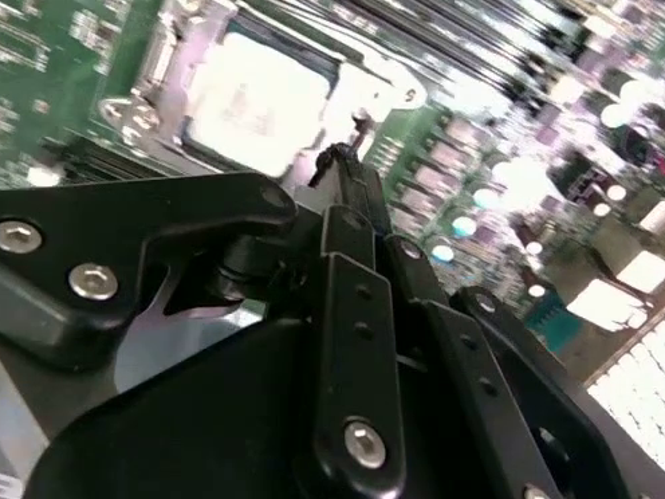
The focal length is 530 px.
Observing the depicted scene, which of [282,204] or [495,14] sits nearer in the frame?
[282,204]

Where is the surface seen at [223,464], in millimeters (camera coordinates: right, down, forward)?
(-13, 25, 64)

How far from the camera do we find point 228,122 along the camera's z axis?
0.189 meters

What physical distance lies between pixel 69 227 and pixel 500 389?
73 mm

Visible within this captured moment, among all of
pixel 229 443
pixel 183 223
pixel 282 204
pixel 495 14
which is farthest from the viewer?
pixel 495 14

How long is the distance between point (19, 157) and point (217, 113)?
0.285ft

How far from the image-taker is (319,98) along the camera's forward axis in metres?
0.185

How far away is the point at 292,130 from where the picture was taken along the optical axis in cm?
19.1

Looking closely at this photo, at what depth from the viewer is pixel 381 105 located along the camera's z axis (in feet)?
0.621

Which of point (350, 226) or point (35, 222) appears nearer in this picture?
point (35, 222)

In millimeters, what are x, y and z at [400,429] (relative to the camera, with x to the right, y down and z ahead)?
(9, 23, 71)

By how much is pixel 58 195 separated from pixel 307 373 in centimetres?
4.9

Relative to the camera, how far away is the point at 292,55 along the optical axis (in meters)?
0.178

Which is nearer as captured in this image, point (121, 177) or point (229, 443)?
point (229, 443)

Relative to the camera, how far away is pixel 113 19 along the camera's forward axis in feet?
0.577

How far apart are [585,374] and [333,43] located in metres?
0.166

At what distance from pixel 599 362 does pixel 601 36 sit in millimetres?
125

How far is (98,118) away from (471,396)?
173mm

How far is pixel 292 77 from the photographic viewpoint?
180 millimetres

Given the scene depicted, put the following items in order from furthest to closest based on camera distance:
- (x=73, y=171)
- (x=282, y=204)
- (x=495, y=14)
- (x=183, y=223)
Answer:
1. (x=73, y=171)
2. (x=495, y=14)
3. (x=282, y=204)
4. (x=183, y=223)

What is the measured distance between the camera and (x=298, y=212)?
12.1 cm

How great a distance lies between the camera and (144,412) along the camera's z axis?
0.210 feet

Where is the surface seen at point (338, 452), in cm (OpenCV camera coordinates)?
(0.1, 2.4, 6.3)
